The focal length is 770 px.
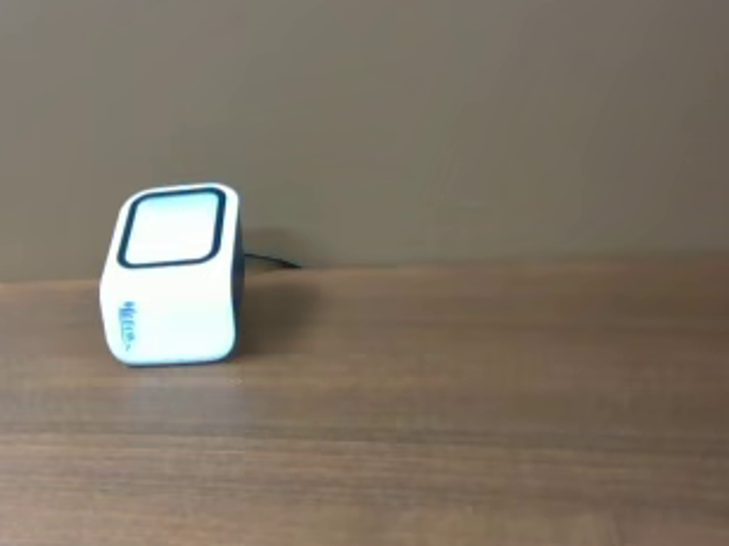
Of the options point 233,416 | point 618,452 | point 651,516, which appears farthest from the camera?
point 233,416

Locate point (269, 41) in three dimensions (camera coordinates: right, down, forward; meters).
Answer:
(-0.070, -0.166, 0.561)

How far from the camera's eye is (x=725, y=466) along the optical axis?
39.1 cm

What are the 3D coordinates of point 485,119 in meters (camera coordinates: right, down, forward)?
(0.083, -0.108, 0.579)

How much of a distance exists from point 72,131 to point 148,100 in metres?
0.070

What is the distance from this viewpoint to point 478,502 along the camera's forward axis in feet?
1.220

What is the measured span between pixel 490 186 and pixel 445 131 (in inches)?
2.12

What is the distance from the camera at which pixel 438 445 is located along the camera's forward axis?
1.358 feet

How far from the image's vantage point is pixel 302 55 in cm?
56.5

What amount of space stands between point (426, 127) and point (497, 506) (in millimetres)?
305

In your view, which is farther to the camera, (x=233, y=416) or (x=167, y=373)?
(x=167, y=373)

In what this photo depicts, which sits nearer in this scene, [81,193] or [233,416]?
[233,416]

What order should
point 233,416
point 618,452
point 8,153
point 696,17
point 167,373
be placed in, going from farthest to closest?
point 8,153, point 696,17, point 167,373, point 233,416, point 618,452

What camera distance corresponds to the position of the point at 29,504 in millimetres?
377

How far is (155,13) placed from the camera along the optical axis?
55.5cm

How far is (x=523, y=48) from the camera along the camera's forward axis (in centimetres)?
55.7

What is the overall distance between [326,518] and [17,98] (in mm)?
426

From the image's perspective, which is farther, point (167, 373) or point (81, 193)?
point (81, 193)

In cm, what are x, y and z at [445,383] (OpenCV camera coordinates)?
(4.6, 6.6, 46.7)

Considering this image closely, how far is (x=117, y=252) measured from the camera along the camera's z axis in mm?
514

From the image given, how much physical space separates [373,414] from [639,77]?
0.300 meters

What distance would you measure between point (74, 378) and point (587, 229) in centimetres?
38.9

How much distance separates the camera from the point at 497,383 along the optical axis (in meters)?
0.465
